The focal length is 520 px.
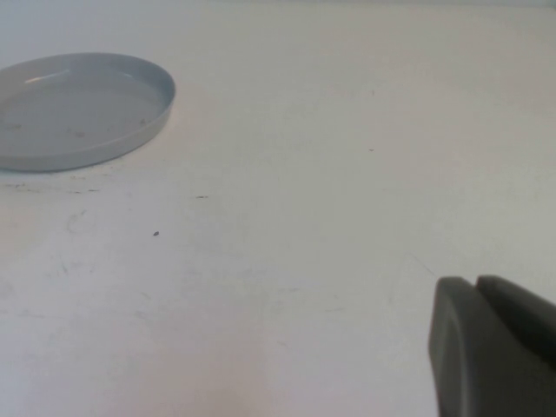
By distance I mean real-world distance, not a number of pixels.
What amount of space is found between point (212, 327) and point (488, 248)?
0.618ft

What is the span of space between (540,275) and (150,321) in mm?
238

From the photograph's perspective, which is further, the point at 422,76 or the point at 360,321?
the point at 422,76

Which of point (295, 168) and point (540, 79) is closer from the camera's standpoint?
point (295, 168)

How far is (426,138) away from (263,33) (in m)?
0.27

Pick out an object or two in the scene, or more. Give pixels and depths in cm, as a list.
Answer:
- grey plate (77, 109): 46.3 cm

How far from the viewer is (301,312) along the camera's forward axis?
298 millimetres

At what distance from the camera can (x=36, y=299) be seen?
0.30 meters

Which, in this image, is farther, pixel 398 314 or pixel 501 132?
pixel 501 132

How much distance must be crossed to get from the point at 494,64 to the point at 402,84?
0.412 ft

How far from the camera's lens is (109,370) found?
266 mm

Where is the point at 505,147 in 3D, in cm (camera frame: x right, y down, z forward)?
(19.7, -5.7, 44.4)

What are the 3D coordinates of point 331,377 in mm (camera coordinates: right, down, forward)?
(31, 83, 267)

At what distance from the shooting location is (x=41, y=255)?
1.065ft

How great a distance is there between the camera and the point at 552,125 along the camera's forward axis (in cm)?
47.6

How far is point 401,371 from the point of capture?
0.27 meters

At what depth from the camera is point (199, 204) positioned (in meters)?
0.37

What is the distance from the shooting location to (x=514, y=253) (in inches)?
13.51
